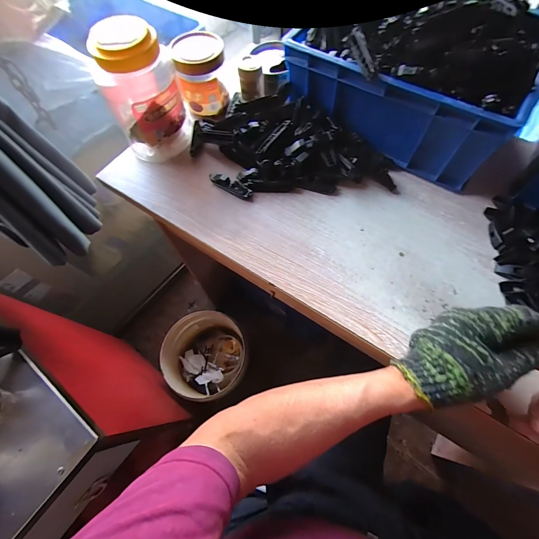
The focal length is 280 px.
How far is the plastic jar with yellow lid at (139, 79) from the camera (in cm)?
43.2
